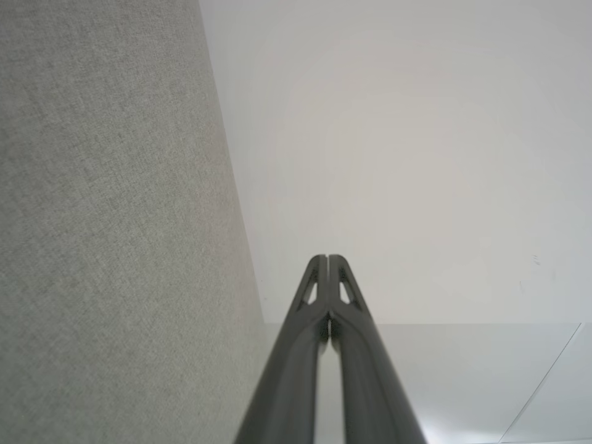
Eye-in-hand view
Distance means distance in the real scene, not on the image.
A straight line from point x=39, y=298 to point x=0, y=113 would be 84 millimeters long.
The camera depth at point x=18, y=210 is 144 millimeters.
Point x=41, y=74 and point x=18, y=210 are 67 millimeters apart.
